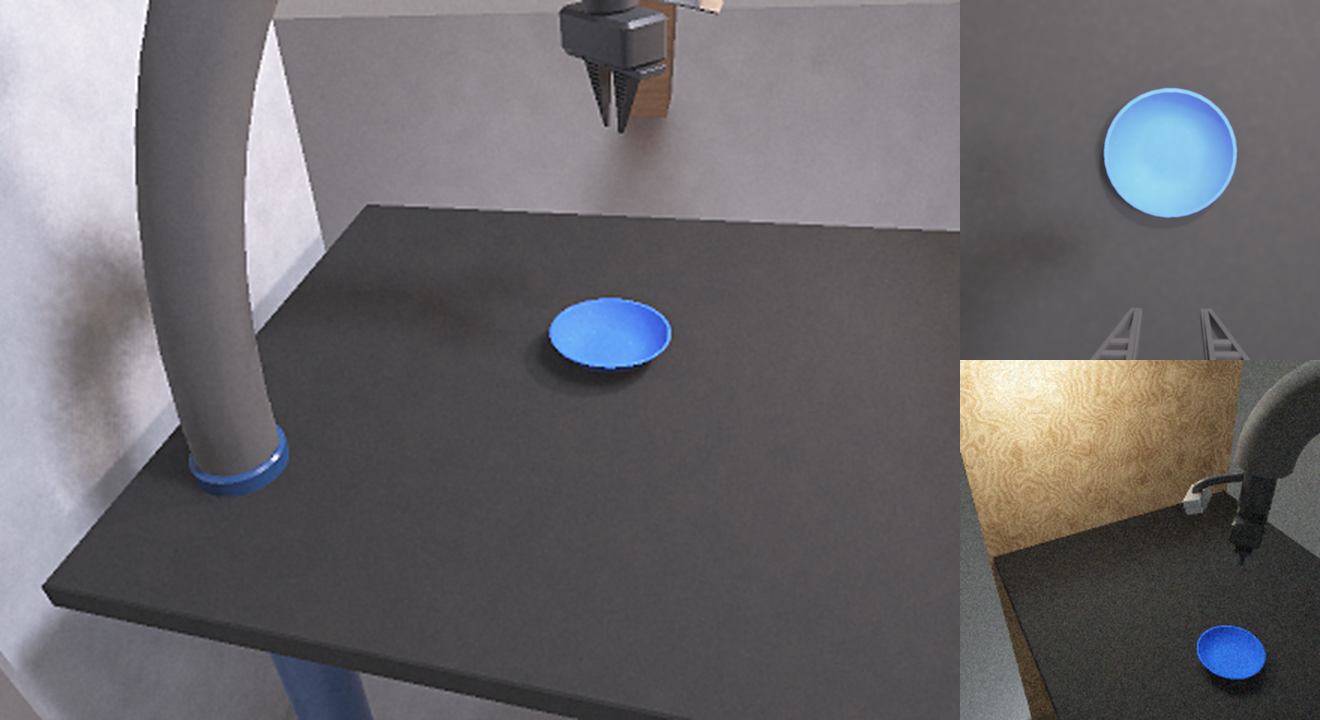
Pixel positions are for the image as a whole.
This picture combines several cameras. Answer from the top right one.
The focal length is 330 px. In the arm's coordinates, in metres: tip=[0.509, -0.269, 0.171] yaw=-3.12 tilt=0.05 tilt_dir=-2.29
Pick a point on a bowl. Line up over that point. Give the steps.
Bowl: at (1170, 152)
Spot straight below the gripper: (1165, 146)
Offset right in the image: about 0.006 m
Offset up in the image: about -0.006 m
Image right, in the arm's axes = (cos(yaw), sin(yaw)) = (cos(-3.12), sin(-3.12)) = (-1.000, -0.022)
Image up, in the arm's axes = (-sin(yaw), cos(yaw)) = (0.022, -1.000)
Move = offset right * image right + offset up * image up = 0.006 * (-1.000, -0.022) + (-0.006) * (0.022, -1.000) = (-0.006, 0.006) m
Goal = tip + move = (0.509, -0.269) + (-0.006, 0.006) = (0.503, -0.263) m
Length of the move = sqrt((-0.006)^2 + 0.006^2) = 0.008 m
Lined up before moving (within 0.02 m)? 0.008 < 0.02, so yes
